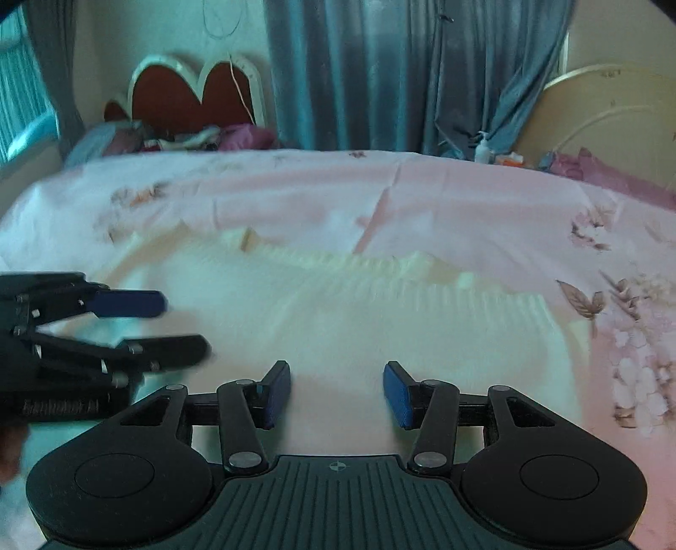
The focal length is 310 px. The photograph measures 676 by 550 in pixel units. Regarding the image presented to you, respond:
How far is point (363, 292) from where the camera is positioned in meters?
0.22

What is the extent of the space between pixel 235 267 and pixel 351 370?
5.46 inches

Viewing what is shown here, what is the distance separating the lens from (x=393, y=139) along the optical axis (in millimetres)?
1348

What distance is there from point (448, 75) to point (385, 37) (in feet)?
1.04

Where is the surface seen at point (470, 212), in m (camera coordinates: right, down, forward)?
(0.132, -0.081, 0.290)

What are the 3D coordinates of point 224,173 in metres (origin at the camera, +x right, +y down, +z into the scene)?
(-0.157, -0.164, 0.392)

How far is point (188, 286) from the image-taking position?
241 mm

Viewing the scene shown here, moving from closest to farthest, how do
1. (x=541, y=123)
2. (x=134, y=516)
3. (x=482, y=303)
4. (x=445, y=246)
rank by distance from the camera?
(x=134, y=516), (x=482, y=303), (x=445, y=246), (x=541, y=123)

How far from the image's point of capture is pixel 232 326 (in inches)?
8.16

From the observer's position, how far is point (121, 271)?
0.25m

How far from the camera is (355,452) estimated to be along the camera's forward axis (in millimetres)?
142

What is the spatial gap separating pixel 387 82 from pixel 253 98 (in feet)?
2.33

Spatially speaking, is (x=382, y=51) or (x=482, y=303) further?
(x=382, y=51)

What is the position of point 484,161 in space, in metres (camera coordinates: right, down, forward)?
(0.613, -0.552, 1.140)

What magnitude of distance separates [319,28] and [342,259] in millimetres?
1402

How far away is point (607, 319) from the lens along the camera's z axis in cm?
18.6

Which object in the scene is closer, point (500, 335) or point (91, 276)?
point (500, 335)

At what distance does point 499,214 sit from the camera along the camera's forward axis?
0.29 m

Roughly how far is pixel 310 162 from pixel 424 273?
245mm

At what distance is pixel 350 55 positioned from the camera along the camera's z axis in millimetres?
1116

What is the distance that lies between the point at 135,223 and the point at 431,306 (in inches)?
13.63

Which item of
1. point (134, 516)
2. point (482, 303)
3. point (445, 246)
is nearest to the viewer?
point (134, 516)

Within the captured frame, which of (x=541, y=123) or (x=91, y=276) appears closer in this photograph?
(x=91, y=276)
